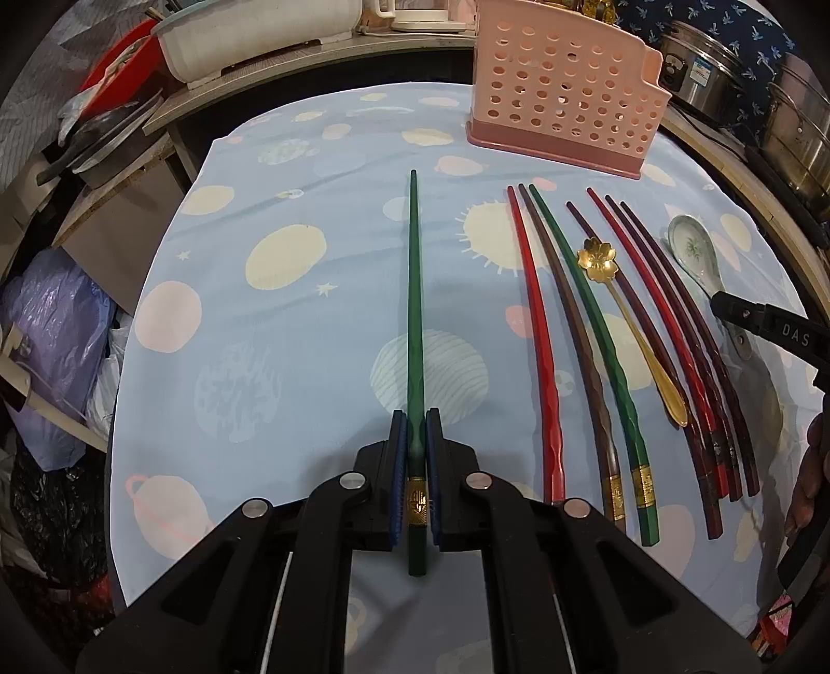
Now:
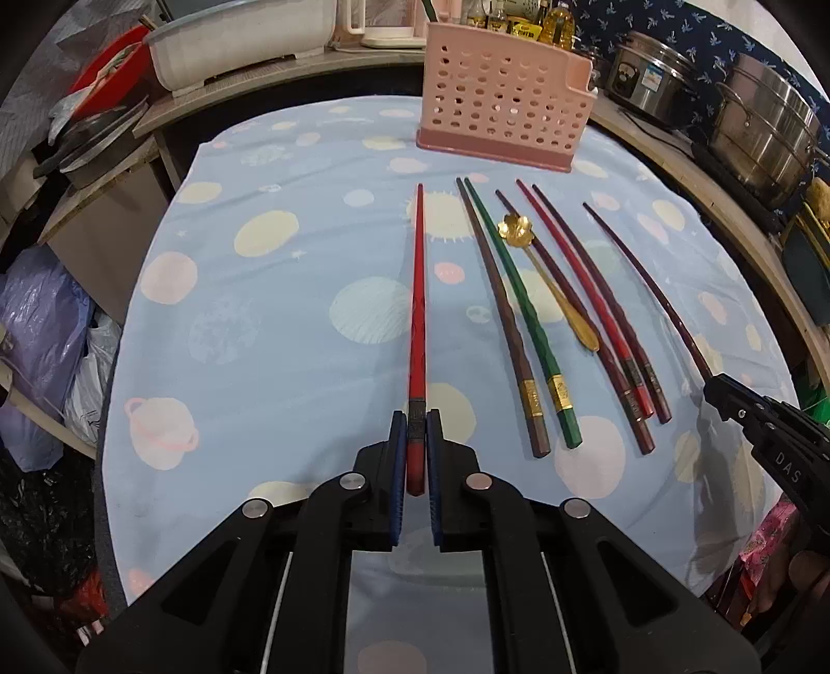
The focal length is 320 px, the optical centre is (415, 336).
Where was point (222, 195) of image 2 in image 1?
[234, 202]
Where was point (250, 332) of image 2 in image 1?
[267, 402]
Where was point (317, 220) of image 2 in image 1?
[350, 239]
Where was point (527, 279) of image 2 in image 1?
[613, 329]
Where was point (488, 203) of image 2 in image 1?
[560, 220]
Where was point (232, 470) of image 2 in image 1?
hidden
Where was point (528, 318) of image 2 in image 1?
[616, 385]
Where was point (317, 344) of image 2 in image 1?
[354, 426]
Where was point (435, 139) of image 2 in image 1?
[490, 134]
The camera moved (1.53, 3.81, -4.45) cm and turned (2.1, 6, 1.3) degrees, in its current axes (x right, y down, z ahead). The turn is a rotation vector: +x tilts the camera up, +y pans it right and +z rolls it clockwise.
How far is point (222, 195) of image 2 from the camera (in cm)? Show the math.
Same point in image 1: (234, 202)
Lens distortion: too large to triangulate
Depth by eye ≈ 23.8 cm
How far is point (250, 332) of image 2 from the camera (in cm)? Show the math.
Same point in image 1: (267, 402)
Lens distortion: too large to triangulate
Depth by eye ≈ 16.6 cm
